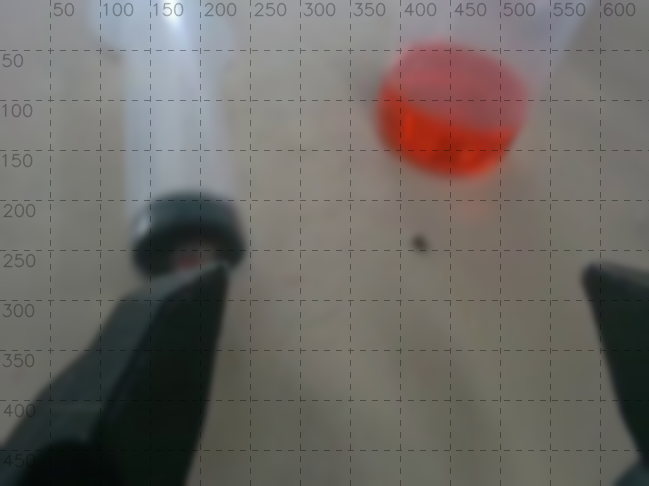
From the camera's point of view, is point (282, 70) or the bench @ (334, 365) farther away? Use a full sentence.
From the camera's viewpoint, the farther of the bench @ (334, 365) and point (282, 70) is point (282, 70).
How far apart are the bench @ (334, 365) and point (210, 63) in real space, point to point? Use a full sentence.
The distance of the bench @ (334, 365) from point (210, 63) is about 13.1 centimetres.
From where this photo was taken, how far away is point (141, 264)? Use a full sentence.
Point (141, 264) appears at a camera distance of 14.2 centimetres.
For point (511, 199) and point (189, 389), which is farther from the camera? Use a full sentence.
Between point (511, 199) and point (189, 389), the one lying at greater depth is point (511, 199).
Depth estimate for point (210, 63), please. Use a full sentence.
The distance from the camera to point (210, 63) is 20.3 centimetres.
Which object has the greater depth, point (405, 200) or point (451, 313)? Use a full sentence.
Between point (451, 313) and point (405, 200), the one that lies farther from the camera is point (405, 200).
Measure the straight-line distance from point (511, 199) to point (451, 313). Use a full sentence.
The vector from point (511, 199) to point (451, 313) has a length of 6.4 centimetres.
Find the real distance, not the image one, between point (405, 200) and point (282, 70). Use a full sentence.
The distance separating point (405, 200) and point (282, 70) is roughly 7.9 centimetres.
